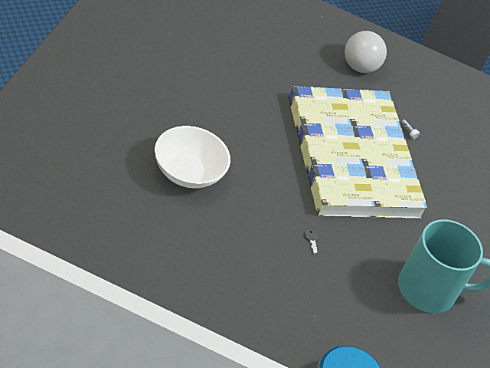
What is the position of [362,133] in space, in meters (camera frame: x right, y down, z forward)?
(0.176, -0.076, 1.725)

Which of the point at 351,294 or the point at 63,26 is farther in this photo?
the point at 63,26

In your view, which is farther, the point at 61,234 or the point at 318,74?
the point at 318,74

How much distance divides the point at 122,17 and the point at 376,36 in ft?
1.314

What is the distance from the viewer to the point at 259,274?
153.5cm

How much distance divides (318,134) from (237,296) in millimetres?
318

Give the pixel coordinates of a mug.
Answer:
[436, 277]

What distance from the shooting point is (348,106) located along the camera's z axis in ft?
5.764

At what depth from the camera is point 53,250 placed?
58.42 inches

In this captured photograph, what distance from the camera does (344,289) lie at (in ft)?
5.094

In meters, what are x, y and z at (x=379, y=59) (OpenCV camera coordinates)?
(0.212, -0.196, 1.814)

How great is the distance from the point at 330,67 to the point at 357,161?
223mm

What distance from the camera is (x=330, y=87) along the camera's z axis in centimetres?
181.2

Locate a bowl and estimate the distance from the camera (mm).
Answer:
[191,156], 1641 mm

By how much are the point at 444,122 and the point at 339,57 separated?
20.0 centimetres

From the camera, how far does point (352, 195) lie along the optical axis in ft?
5.369

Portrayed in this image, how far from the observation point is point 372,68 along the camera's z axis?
182.1 cm

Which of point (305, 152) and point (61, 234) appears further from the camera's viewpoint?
point (305, 152)

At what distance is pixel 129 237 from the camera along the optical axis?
152.6 centimetres
